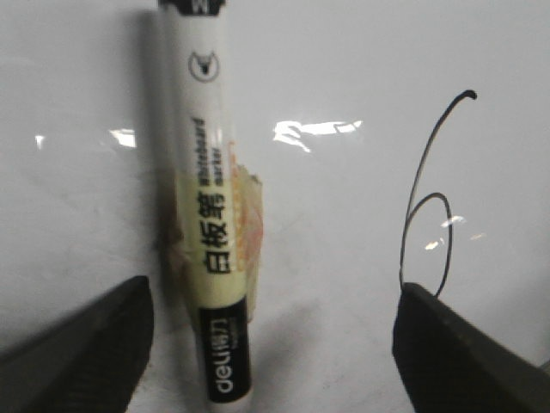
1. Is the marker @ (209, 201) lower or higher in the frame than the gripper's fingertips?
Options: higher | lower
higher
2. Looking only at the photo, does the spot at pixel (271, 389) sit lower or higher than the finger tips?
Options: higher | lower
lower
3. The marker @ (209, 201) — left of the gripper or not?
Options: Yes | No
Yes
